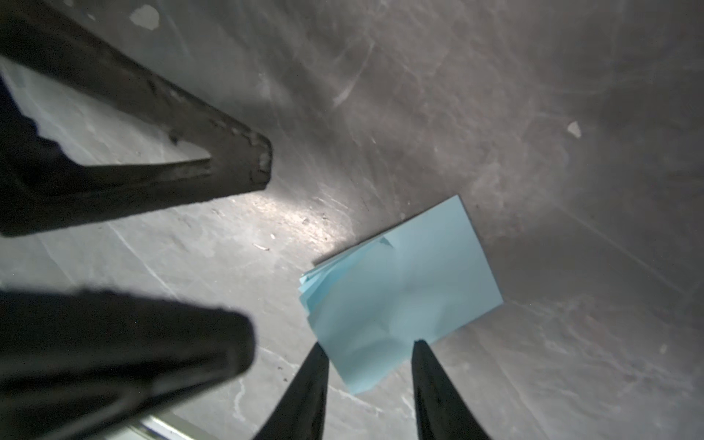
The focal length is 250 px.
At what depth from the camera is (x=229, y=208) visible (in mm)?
116

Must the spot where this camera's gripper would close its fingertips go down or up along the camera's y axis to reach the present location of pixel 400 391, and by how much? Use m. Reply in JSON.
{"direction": "down", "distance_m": 0.034}

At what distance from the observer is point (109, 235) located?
12.8cm

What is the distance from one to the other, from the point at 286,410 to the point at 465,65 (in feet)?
0.385

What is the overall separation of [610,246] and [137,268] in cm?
22.2

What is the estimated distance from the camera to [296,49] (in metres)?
0.098

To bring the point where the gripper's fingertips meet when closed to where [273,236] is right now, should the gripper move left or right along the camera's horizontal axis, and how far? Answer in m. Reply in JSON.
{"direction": "left", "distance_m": 0.042}

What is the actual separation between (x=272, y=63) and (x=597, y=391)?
0.652 ft

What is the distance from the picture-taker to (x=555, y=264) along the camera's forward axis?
0.340 ft

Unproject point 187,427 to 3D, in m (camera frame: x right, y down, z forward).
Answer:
(-0.109, 0.124, 0.154)

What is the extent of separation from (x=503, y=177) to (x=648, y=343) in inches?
3.72

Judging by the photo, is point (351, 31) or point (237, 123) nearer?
point (237, 123)

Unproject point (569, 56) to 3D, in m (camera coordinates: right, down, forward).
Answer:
(0.074, -0.052, 0.087)

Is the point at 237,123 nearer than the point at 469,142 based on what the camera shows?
Yes

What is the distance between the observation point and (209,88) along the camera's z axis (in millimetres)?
105

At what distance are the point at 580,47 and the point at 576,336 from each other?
0.109 meters

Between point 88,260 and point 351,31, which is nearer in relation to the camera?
point 351,31

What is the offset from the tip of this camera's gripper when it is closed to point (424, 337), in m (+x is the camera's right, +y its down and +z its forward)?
(0.027, -0.001, 0.012)

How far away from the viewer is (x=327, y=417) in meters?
0.138

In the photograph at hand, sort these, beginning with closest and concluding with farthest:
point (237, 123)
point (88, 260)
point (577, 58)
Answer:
point (237, 123) → point (577, 58) → point (88, 260)

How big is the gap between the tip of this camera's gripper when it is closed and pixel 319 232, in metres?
0.051

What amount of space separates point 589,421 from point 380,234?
13.3cm

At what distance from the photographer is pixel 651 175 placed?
3.62 inches

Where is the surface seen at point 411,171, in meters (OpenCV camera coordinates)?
(0.021, -0.017, 0.102)

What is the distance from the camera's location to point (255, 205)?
0.114 meters

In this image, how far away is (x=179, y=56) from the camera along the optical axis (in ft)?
0.341

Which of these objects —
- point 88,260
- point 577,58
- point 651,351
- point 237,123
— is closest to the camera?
point 237,123
